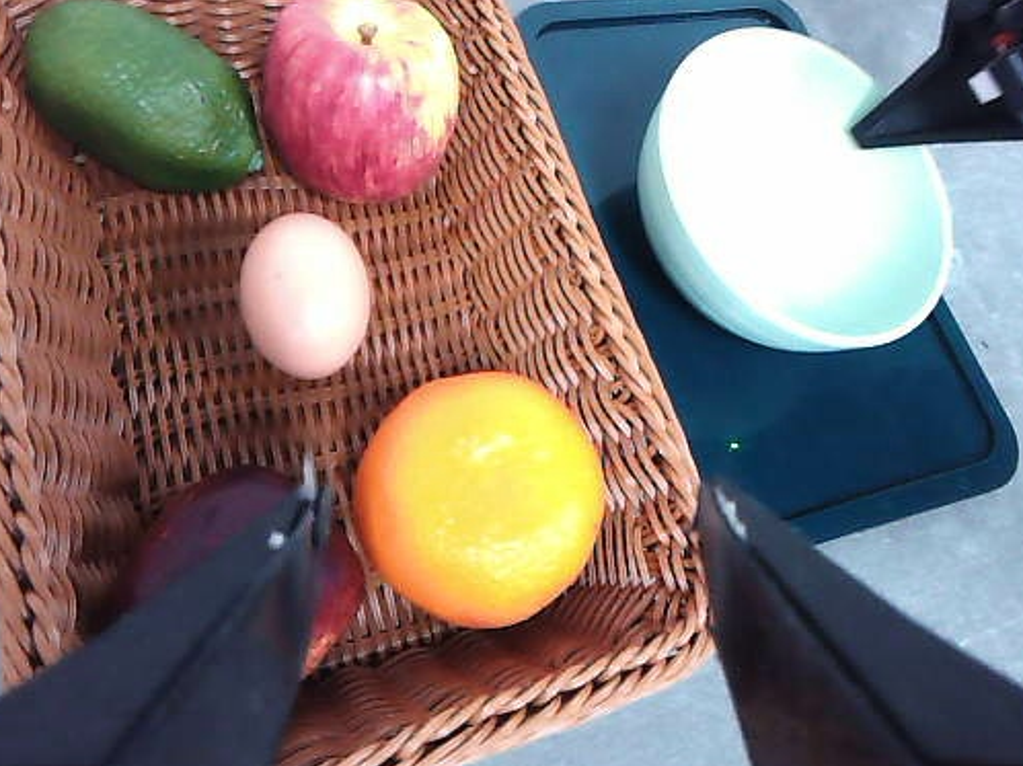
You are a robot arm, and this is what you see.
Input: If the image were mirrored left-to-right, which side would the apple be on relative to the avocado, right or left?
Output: left
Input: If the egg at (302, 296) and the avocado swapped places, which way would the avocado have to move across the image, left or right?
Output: right
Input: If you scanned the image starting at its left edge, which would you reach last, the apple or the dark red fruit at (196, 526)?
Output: the apple
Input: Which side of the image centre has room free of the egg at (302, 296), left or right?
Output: right
